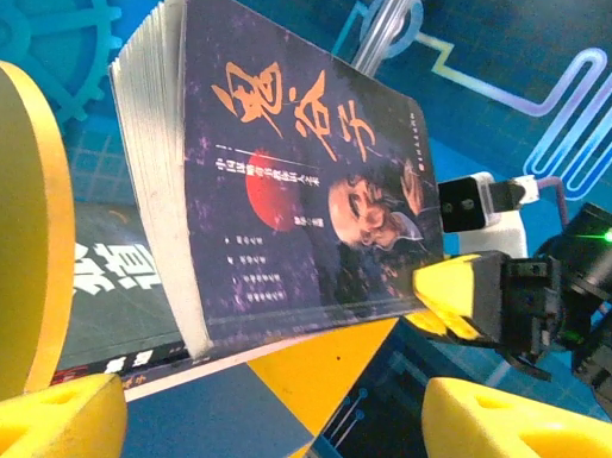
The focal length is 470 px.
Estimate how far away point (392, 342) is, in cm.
85.3
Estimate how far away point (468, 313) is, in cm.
28.2
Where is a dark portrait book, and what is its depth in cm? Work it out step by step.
Position in the image: (281, 167)
Opposite edges: (248, 9), (315, 330)
Size in pixels = sqrt((315 - 248)**2 + (330 - 9)**2) = 328 px
Actual size ~ 14.7 cm
Distance = focal length * actual size / size in pixels = 470 * 14.7 / 328 = 21.1 cm
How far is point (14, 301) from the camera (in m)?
0.209
